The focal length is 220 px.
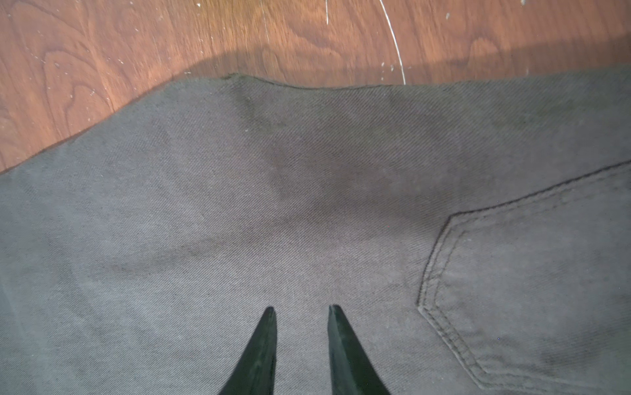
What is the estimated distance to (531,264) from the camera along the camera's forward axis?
118mm

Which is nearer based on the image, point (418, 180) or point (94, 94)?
point (418, 180)

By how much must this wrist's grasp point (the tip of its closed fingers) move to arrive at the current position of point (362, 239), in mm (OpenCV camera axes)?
(38, -23, 47)

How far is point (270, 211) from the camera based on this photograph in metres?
0.148

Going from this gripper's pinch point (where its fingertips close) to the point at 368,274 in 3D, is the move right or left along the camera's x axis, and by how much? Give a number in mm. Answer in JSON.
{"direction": "right", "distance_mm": 43}

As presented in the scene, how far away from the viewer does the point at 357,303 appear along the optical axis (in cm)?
14.6

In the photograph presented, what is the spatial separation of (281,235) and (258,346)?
81mm

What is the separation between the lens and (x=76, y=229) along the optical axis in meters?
0.169

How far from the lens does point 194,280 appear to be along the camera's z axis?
15.9 cm

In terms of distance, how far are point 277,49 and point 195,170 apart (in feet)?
0.301

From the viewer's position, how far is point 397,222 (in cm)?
13.5

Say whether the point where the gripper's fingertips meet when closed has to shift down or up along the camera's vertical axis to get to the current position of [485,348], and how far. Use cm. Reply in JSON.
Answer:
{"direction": "down", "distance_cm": 3.6}

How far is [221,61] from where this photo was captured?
14.5cm

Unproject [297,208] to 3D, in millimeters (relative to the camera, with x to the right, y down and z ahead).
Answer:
(-4, 10, 146)

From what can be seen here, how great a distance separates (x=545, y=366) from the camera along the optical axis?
0.414 ft

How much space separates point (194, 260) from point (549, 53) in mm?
244

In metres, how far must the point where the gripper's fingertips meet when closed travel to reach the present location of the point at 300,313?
0.063

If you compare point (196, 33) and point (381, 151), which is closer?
point (381, 151)

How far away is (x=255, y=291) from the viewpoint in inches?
6.08

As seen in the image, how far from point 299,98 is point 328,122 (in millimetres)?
25

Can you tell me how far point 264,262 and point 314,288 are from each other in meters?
0.038

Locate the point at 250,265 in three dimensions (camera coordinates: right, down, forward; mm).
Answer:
(-37, 47, 153)

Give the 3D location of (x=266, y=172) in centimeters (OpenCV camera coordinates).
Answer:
(-2.5, -1.2, 14.6)

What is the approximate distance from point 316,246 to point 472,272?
3.58 inches
